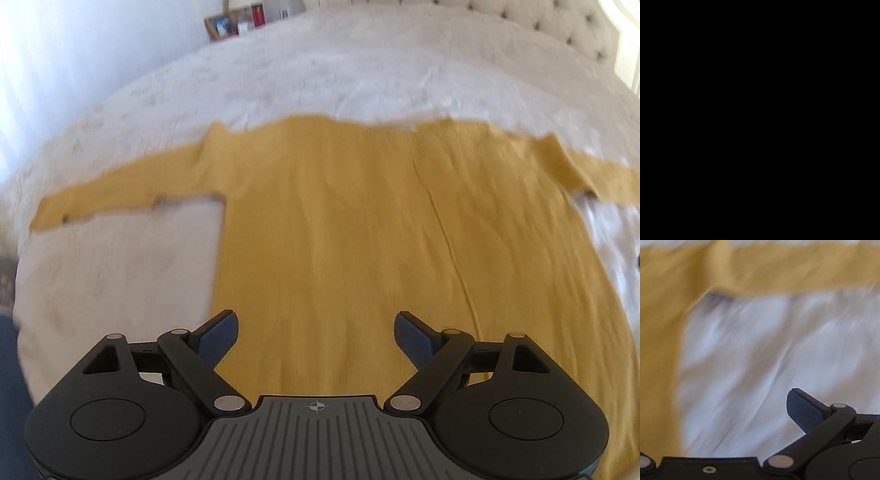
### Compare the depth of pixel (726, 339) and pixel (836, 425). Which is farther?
Pixel (726, 339)

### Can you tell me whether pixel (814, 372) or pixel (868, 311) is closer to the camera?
Pixel (814, 372)

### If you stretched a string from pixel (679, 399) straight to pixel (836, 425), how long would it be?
147 mm

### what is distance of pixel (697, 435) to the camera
179 mm

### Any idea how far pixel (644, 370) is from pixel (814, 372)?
155 mm

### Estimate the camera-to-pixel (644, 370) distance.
204 mm

